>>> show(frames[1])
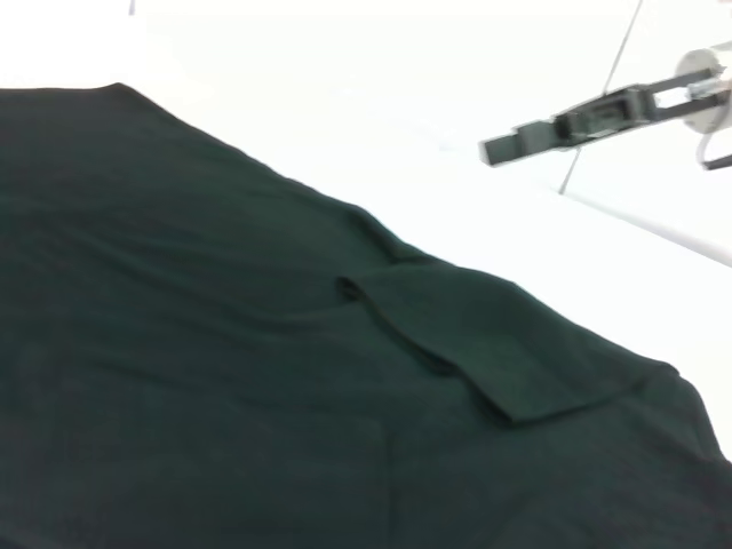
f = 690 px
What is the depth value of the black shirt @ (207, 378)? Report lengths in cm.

36.3

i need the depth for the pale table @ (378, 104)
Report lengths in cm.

101.6

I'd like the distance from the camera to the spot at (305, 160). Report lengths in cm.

73.7

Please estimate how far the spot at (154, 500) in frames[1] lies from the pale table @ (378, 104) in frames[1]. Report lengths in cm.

81.7

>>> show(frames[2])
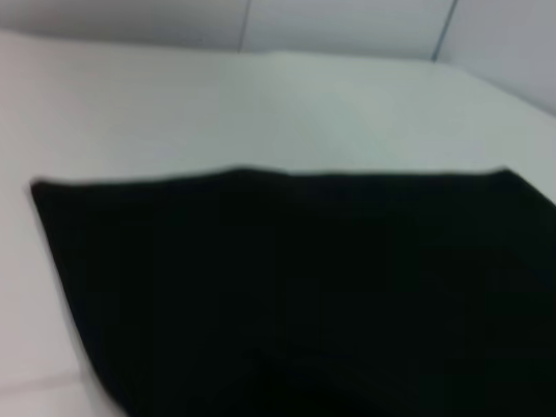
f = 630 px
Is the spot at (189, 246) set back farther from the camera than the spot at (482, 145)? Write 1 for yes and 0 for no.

0

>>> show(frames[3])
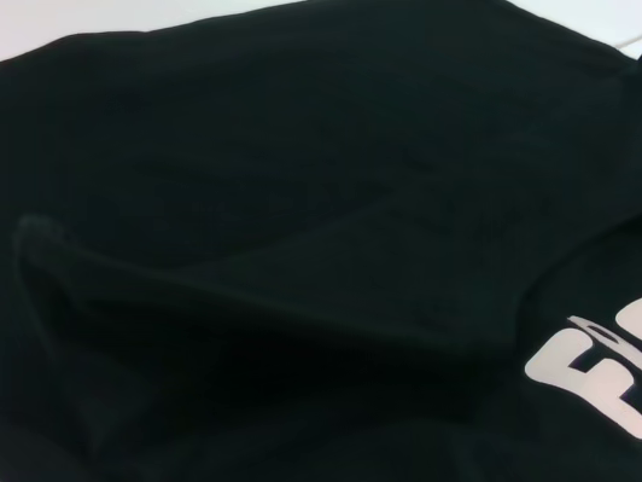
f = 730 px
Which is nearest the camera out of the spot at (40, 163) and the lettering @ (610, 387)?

lettering @ (610, 387)

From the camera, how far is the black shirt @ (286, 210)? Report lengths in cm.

38.0

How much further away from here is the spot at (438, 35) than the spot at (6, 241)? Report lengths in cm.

22.8

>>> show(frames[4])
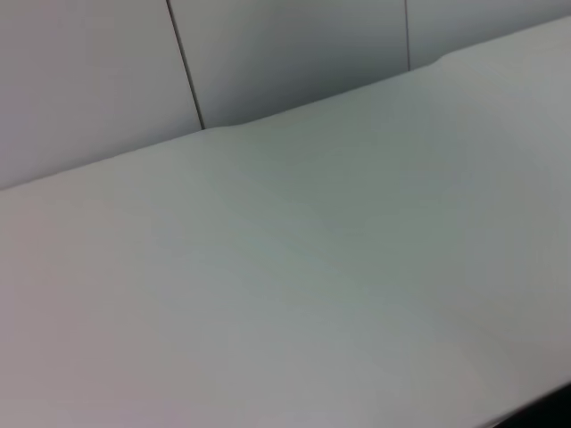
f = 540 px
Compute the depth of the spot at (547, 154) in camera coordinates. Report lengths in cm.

55.5

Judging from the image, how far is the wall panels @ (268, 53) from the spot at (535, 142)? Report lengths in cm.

38.7

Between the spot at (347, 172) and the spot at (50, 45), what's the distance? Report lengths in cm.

40.0

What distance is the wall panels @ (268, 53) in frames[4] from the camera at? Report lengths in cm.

78.7

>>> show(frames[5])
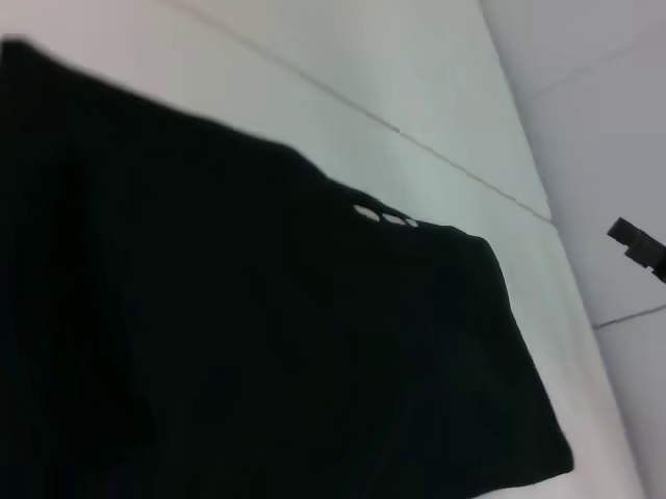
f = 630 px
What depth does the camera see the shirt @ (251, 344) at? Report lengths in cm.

33.5

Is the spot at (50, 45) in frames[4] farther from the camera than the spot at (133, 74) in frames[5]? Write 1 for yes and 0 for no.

1

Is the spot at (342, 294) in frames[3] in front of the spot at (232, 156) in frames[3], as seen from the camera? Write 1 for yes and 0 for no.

1

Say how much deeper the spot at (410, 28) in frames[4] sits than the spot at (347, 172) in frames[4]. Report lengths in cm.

24.3

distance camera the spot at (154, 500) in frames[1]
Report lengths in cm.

28.3

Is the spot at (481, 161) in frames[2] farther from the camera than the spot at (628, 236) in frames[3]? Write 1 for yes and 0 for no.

1

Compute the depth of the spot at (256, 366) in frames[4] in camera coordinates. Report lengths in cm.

38.7

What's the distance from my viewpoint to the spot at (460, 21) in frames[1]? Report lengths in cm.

92.5

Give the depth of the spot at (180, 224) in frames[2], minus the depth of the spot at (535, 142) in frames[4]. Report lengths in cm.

-10.0

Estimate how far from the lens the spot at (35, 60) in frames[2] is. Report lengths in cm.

70.8

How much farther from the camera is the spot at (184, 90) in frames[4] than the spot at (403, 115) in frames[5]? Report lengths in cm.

13.2

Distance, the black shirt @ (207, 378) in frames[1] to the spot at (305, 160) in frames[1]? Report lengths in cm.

41.4

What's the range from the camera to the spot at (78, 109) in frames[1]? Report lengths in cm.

67.3

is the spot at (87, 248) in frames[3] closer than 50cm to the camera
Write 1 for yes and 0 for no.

1

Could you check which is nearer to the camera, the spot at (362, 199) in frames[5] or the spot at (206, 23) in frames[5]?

spot at (206, 23) in frames[5]

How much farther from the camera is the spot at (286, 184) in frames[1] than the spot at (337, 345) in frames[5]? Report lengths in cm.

24.8

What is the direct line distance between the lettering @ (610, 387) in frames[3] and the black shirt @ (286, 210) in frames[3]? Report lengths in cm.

17.3

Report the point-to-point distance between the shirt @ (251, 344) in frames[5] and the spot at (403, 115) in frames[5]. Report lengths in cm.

37.2

